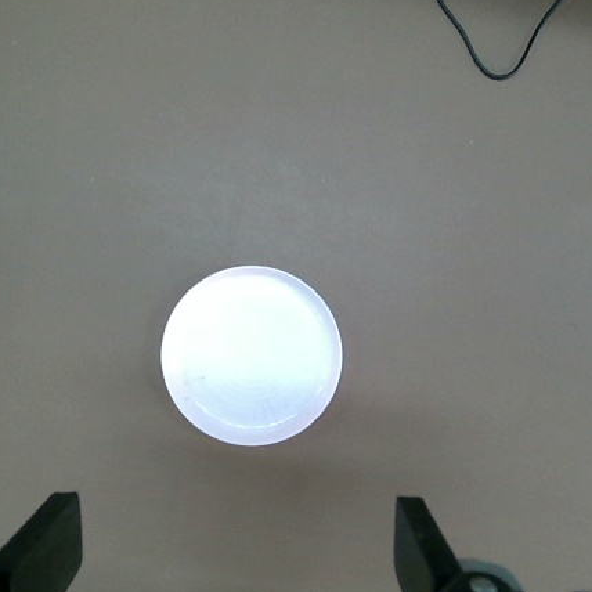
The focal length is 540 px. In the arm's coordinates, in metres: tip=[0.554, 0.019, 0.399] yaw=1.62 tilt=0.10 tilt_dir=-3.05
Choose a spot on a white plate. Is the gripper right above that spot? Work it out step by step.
White plate: at (253, 354)
Going straight down, the gripper lands at: (266, 364)
Gap right in the image ~ -0.014 m
Gap up in the image ~ 0.010 m
Image right, in the arm's axes = (cos(yaw), sin(yaw)) = (cos(1.62), sin(1.62)) = (-0.049, 0.999)
Image up, in the arm's axes = (-sin(yaw), cos(yaw)) = (-0.999, -0.049)
Move = gap right * image right + gap up * image up = -0.014 * (-0.049, 0.999) + 0.010 * (-0.999, -0.049) = (-0.009, -0.014) m
Goal = tip + move = (0.554, 0.019) + (-0.009, -0.014) = (0.545, 0.005) m
Length of the move = sqrt((-0.009)**2 + (-0.014)**2) = 0.017 m
Lined up (within 0.02 m)? 0.017 < 0.02, so yes
